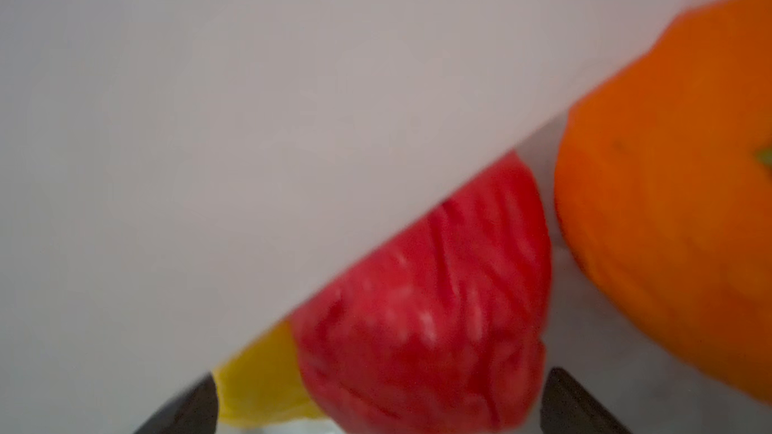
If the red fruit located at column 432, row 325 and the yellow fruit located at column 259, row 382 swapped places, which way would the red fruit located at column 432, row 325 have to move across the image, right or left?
Left
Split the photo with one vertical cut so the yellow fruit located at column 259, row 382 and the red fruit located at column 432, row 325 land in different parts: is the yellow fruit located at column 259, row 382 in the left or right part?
Left
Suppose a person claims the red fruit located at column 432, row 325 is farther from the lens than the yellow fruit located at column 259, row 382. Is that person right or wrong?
Wrong
